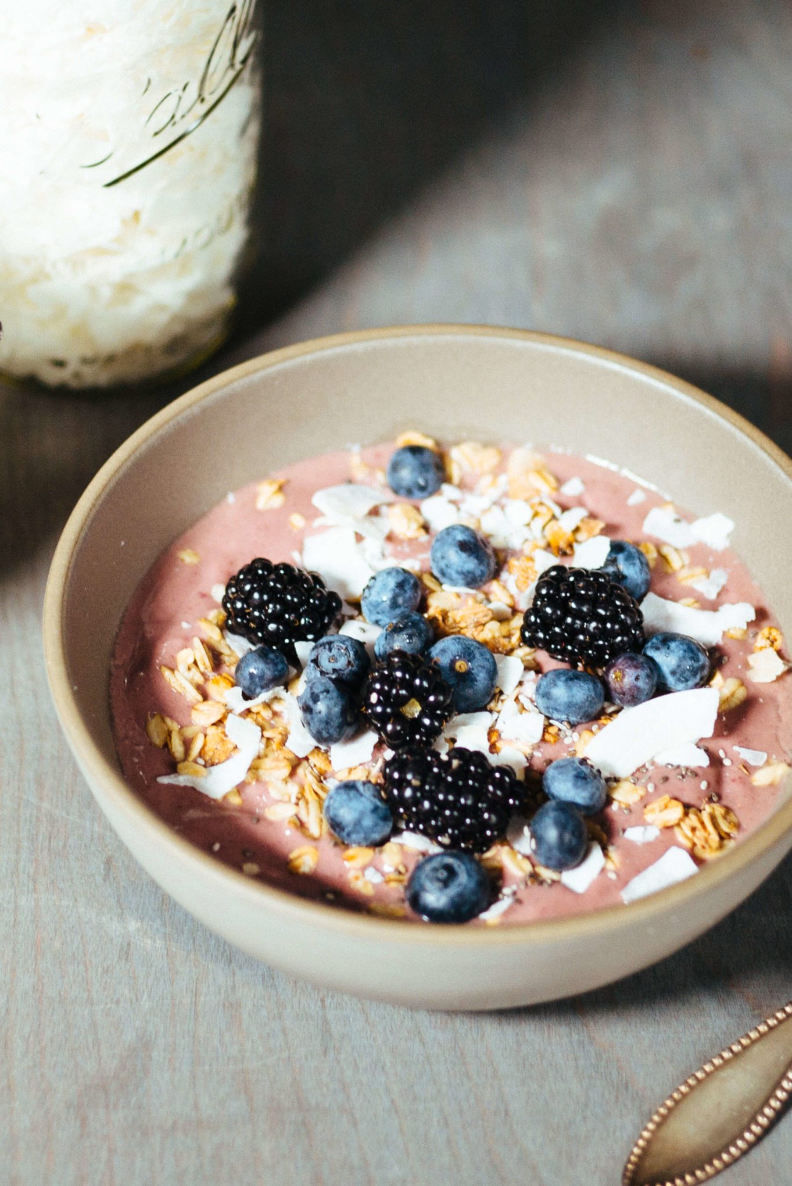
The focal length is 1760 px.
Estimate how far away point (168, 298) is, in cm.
41.3
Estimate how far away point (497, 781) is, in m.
0.32
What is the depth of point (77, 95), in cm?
36.0
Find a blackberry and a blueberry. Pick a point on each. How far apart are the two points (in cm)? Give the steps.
Blackberry: at (453, 796), depth ≈ 31.9 cm
Blueberry: at (448, 887), depth ≈ 31.4 cm
Gap across the image ≈ 1.6 cm
Depth gap = 31.9 - 31.4 = 0.5 cm
Total distance = sqrt(gap across the image^2 + depth gap^2) = sqrt(1.6^2 + 0.5^2) = 1.7 cm
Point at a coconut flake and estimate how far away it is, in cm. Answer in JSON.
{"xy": [652, 731], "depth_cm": 34.4}
